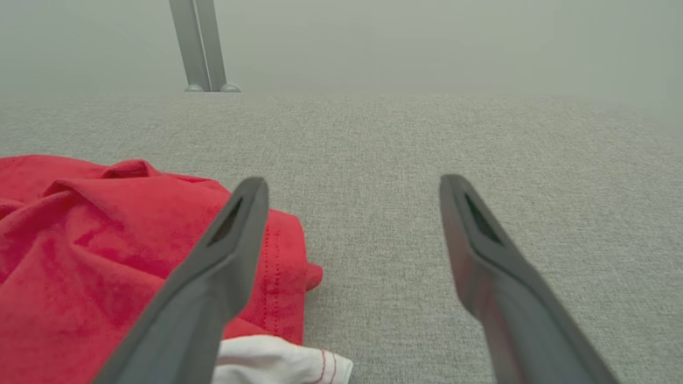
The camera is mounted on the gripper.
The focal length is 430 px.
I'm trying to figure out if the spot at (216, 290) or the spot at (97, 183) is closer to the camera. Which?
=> the spot at (216, 290)
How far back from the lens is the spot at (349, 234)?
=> 0.273 m
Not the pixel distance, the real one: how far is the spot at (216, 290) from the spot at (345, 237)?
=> 0.194 m
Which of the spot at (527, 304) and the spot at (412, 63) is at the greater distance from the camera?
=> the spot at (412, 63)
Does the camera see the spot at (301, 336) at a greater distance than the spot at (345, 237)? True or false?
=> false
